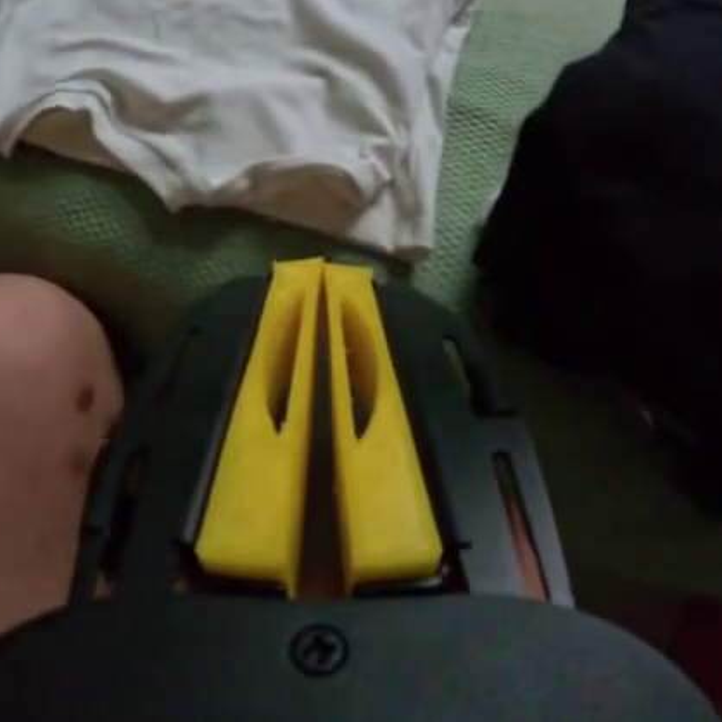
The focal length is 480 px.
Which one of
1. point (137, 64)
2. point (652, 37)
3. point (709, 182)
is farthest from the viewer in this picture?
point (137, 64)

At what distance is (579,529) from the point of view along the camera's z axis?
0.322m

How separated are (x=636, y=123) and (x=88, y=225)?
37.5cm

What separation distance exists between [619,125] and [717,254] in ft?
0.300

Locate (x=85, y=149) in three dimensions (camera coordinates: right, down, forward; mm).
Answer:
(-211, -156, 306)

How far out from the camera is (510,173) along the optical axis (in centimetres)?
26.6

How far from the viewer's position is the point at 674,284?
0.723 ft

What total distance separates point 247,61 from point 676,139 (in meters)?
0.322

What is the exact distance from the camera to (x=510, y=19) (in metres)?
0.380

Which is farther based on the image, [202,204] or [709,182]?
[202,204]

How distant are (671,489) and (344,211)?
0.300 meters

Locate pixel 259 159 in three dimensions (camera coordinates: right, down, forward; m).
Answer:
(-0.069, -0.136, 0.302)

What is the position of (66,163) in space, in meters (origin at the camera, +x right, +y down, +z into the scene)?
(-0.234, -0.150, 0.314)

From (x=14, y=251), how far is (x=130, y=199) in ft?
0.390

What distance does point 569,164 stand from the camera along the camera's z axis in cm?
24.0

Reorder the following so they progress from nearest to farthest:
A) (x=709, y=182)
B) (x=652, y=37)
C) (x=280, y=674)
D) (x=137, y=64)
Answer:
(x=280, y=674) → (x=709, y=182) → (x=652, y=37) → (x=137, y=64)

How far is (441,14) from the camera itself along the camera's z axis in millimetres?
351

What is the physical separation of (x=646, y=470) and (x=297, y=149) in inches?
13.01

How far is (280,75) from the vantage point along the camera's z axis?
33.2 cm

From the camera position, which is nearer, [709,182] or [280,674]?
[280,674]

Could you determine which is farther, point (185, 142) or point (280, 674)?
point (185, 142)

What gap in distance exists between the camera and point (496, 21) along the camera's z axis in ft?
1.239

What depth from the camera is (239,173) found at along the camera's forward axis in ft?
0.978
